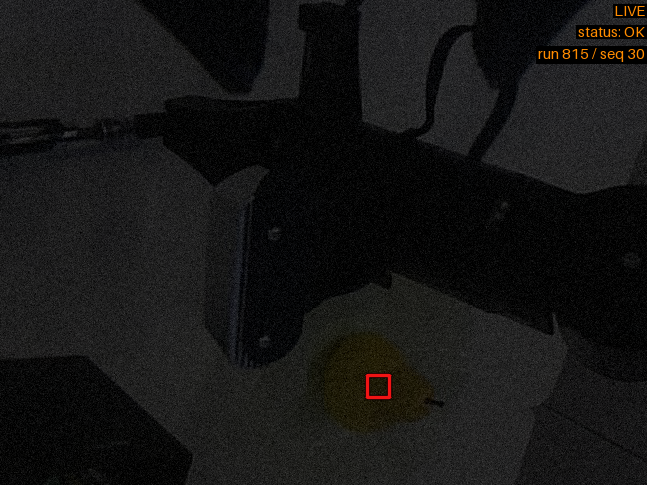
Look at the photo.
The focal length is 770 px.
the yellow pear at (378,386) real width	3 inches
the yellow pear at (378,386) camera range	22 inches
